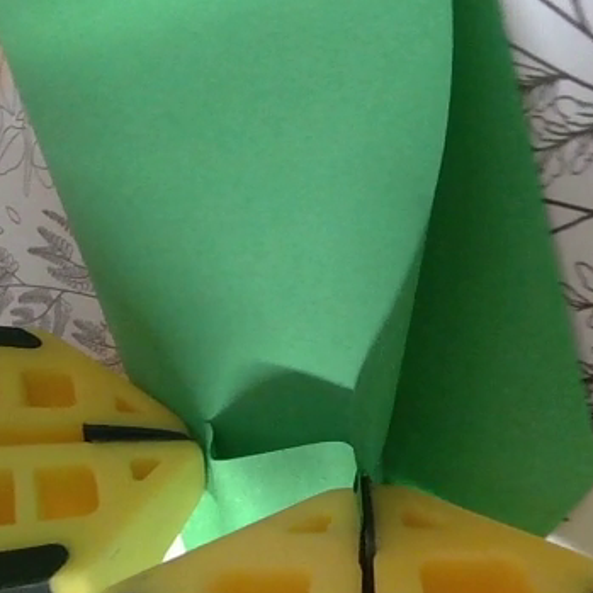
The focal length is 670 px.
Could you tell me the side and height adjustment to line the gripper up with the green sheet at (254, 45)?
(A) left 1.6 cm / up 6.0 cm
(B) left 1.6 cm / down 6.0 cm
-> (A)
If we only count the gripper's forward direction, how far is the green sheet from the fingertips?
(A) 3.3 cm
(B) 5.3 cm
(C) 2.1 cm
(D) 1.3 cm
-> (A)
